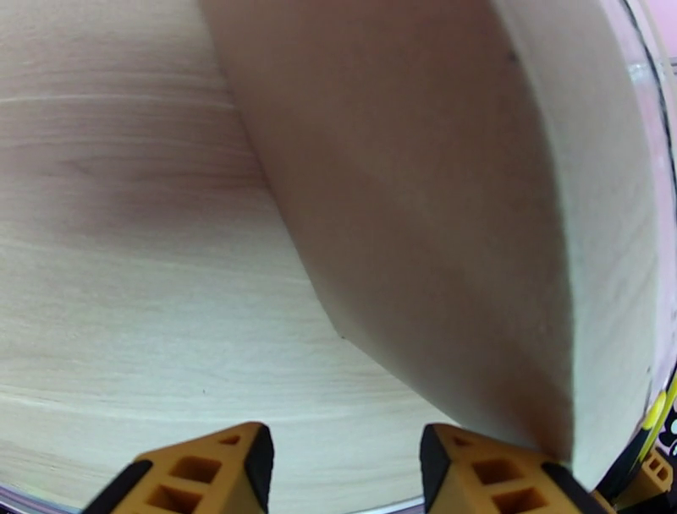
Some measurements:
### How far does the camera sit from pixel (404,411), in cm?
23.7

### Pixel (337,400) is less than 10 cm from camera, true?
No.

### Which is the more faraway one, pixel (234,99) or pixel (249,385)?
pixel (249,385)

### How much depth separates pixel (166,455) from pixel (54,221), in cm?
7.1

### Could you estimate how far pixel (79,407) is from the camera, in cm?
14.9

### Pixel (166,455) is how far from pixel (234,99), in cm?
16.2

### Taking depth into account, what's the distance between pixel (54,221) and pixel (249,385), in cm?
14.5

